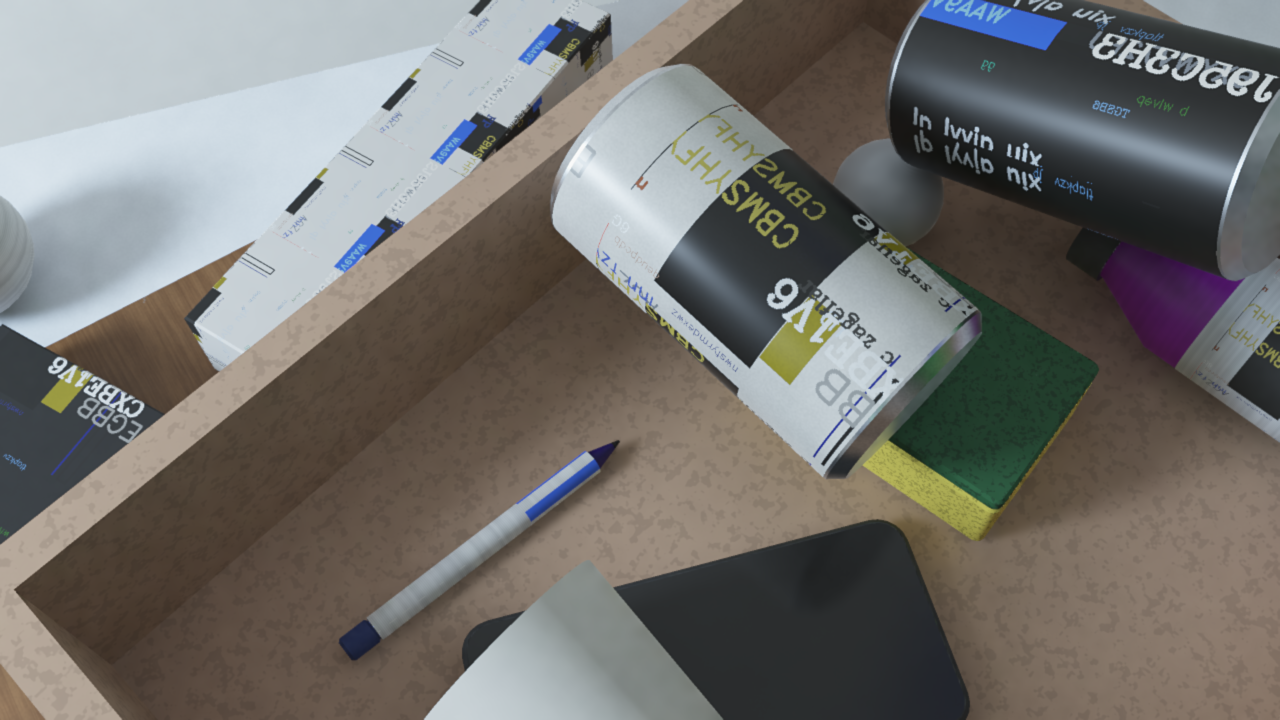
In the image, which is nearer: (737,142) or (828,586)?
(737,142)

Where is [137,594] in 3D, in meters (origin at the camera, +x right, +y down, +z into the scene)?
(-0.153, 0.071, 0.401)

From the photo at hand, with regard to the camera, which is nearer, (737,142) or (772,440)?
(737,142)

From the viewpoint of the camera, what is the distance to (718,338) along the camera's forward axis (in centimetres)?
37.4

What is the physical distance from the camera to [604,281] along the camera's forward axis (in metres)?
0.483

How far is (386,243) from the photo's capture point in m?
0.405

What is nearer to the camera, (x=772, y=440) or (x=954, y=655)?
(x=954, y=655)

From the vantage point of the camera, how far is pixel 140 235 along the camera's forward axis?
50.2 centimetres

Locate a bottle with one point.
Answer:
(1198,321)

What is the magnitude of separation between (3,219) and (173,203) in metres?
0.066

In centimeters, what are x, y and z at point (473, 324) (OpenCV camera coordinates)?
(-5.7, -1.2, 45.3)

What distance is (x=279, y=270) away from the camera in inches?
17.59

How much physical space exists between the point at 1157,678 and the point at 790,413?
0.151 meters

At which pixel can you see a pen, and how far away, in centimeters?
(474, 552), 42.3 centimeters

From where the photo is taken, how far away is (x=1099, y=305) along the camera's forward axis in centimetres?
47.5

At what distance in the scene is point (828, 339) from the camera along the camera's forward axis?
357 mm

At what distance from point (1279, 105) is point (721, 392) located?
0.642ft

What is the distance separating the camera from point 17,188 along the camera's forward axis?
0.513 meters

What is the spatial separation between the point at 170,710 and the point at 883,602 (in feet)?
0.738
